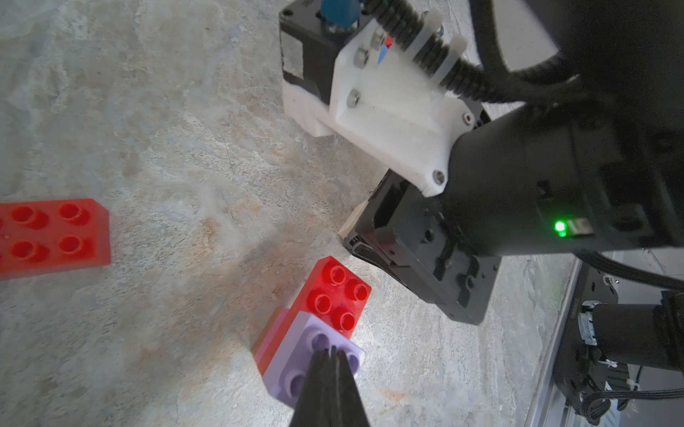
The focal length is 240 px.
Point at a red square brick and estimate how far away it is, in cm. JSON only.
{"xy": [338, 295], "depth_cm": 13.6}
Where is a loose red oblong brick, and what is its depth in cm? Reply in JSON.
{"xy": [52, 237], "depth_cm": 11.0}
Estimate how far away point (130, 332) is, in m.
0.127
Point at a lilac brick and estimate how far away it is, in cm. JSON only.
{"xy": [296, 358], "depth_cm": 9.9}
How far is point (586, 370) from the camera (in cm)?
27.6
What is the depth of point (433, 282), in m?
0.107
